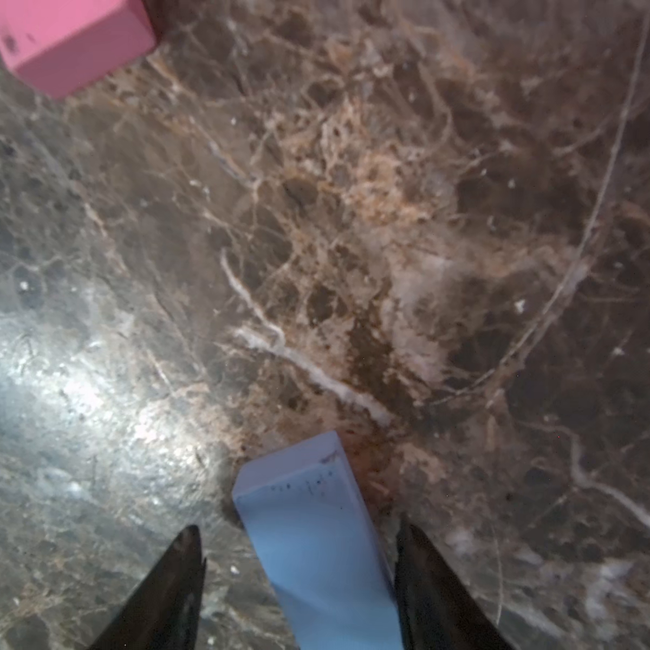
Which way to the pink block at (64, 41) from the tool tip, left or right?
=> left
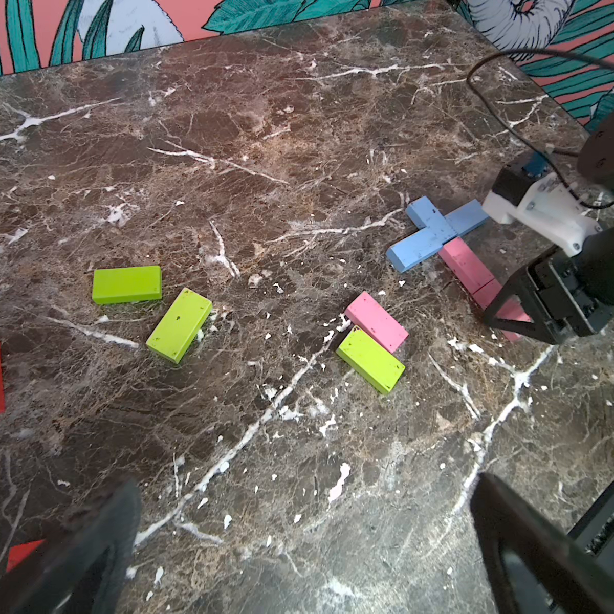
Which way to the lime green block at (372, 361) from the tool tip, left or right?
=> right
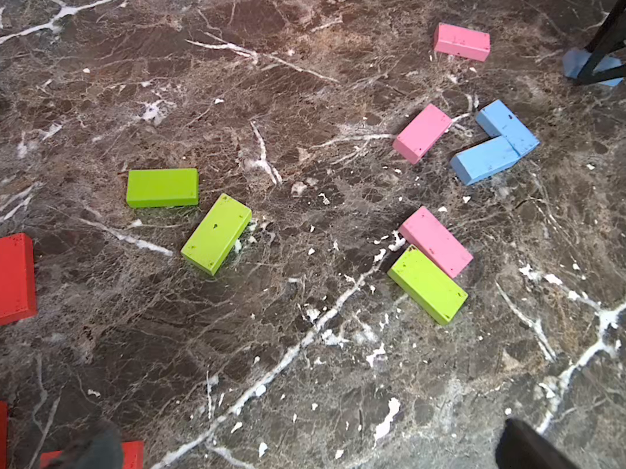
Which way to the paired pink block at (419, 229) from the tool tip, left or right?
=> right
